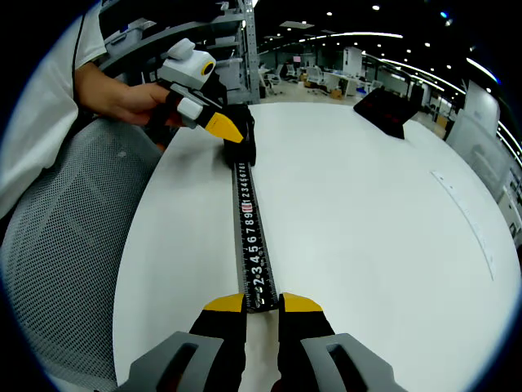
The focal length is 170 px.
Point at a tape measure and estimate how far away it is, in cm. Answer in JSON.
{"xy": [258, 279], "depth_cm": 12.8}
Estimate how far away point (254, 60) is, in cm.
73.7
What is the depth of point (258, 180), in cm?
23.1
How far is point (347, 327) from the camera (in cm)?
10.3
